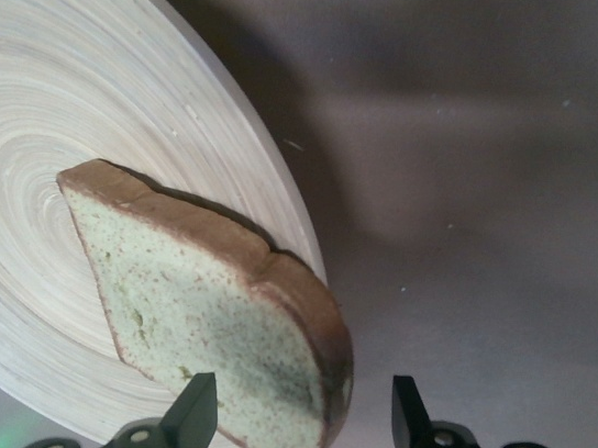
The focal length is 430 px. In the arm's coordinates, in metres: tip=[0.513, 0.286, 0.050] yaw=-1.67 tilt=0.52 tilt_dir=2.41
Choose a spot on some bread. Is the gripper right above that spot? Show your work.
Bread: at (198, 298)
Spot straight below the gripper: (306, 394)
Error right in the picture ≈ -0.044 m
Error up in the picture ≈ 0.034 m
Picture right, in the arm's axes = (cos(yaw), sin(yaw)) = (cos(-1.67), sin(-1.67)) = (-0.099, -0.995)
Picture up, in the arm's axes = (-sin(yaw), cos(yaw)) = (0.995, -0.099)
Move = error right × picture right + error up × picture up = -0.044 × (-0.099, -0.995) + 0.034 × (0.995, -0.099) = (0.038, 0.040) m
Goal = tip + move = (0.513, 0.286) + (0.038, 0.040) = (0.551, 0.326) m
Length of the move = √(0.038² + 0.040²) = 0.055 m
Lined up (within 0.02 m)? 0.055 ≥ 0.02, so no
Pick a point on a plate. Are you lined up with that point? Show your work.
Plate: at (96, 73)
Spot straight below the gripper: (306, 394)
Error right in the picture ≈ -0.092 m
Error up in the picture ≈ 0.108 m
Picture right, in the arm's axes = (cos(yaw), sin(yaw)) = (cos(-1.67), sin(-1.67)) = (-0.099, -0.995)
Picture up, in the arm's axes = (-sin(yaw), cos(yaw)) = (0.995, -0.099)
Move = error right × picture right + error up × picture up = -0.092 × (-0.099, -0.995) + 0.108 × (0.995, -0.099) = (0.117, 0.081) m
Goal = tip + move = (0.513, 0.286) + (0.117, 0.081) = (0.630, 0.367) m
Length of the move = √(0.117² + 0.081²) = 0.142 m
Lined up (within 0.02 m)? 0.142 ≥ 0.02, so no
